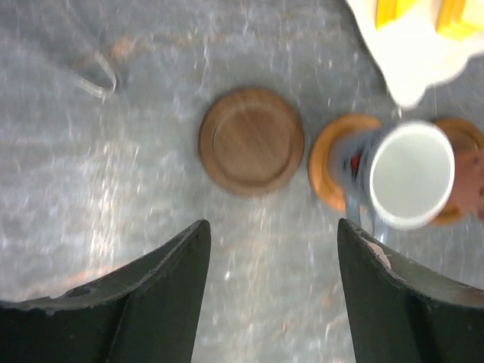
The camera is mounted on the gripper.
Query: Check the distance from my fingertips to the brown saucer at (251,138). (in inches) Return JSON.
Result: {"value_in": 5.5}
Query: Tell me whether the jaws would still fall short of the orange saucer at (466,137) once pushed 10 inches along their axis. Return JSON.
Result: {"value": false}
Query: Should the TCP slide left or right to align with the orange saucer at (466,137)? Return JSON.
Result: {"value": "right"}
